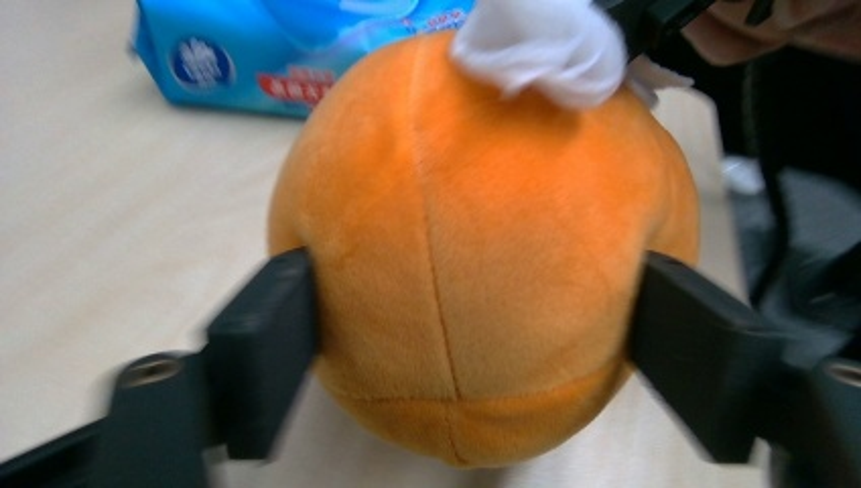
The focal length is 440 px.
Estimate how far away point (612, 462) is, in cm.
15.2
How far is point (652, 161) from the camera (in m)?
0.099
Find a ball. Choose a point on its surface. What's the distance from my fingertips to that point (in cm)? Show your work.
Where the fingertips would meet: pixel (468, 273), depth ~ 11.4 cm
Ball: pixel (478, 265), depth ~ 7.3 cm
Ahead = object depth - fingertip depth = 7.3 - 11.4 = -4.1 cm
Right of the fingertips ~ -0.2 cm
Down from the fingertips ~ -0.4 cm
Total distance = sqrt(ahead**2 + right**2 + down**2) = sqrt((-4.1)**2 + (-0.2)**2 + (-0.4)**2) = 4.1 cm
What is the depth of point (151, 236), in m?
0.198
